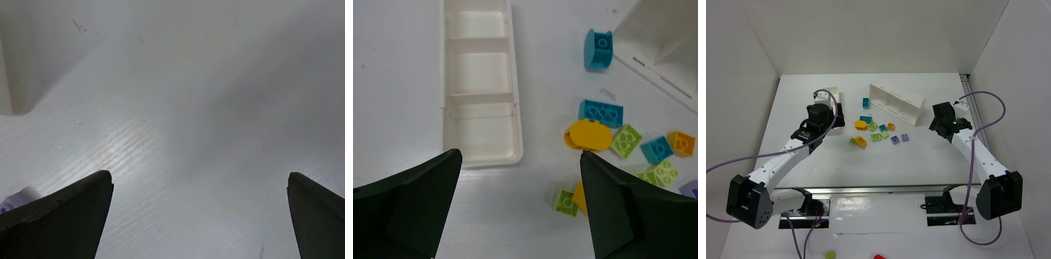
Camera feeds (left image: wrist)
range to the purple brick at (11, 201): 26.0 cm.
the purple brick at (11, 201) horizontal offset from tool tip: 16.4 cm left.
